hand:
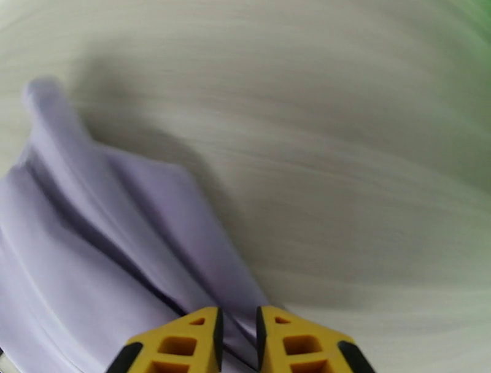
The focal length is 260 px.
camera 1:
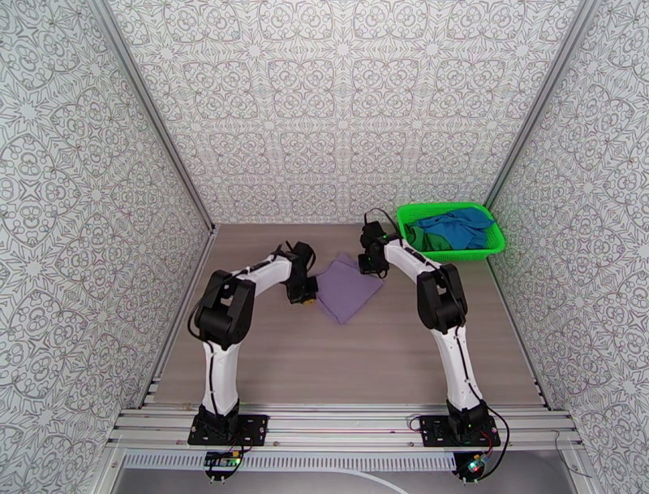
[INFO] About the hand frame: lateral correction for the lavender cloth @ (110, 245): left
